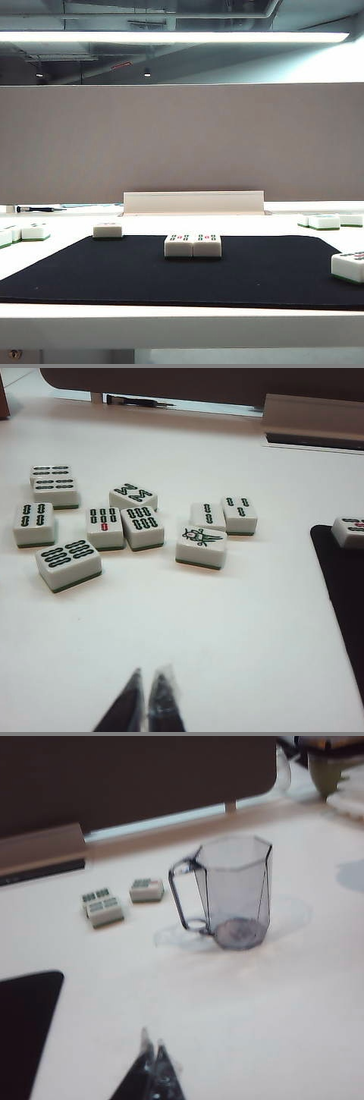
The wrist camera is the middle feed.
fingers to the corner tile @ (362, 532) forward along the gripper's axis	9 in
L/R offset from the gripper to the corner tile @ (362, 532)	right 7 in
